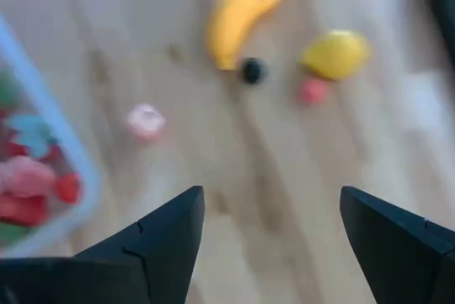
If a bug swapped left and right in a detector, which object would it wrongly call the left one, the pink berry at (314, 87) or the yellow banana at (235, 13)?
the pink berry
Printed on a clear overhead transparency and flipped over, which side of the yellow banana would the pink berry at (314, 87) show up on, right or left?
left
